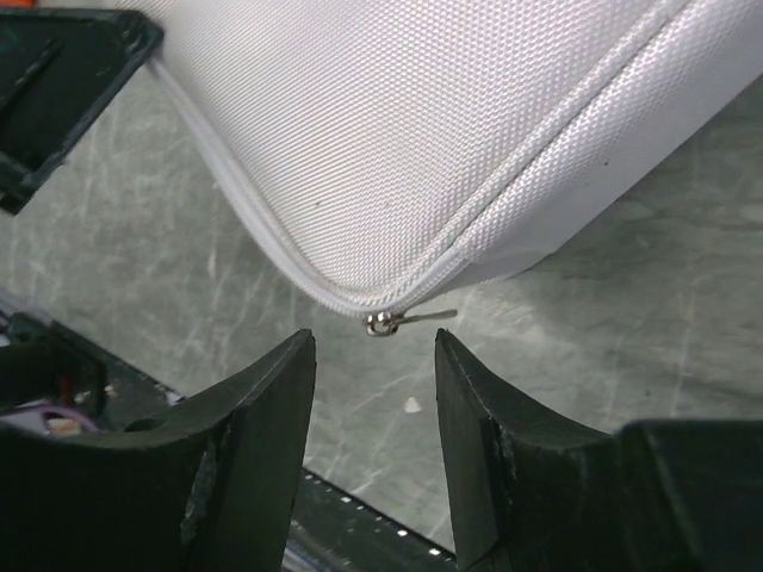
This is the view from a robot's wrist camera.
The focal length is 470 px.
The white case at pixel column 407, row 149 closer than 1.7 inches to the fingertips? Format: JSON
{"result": false}

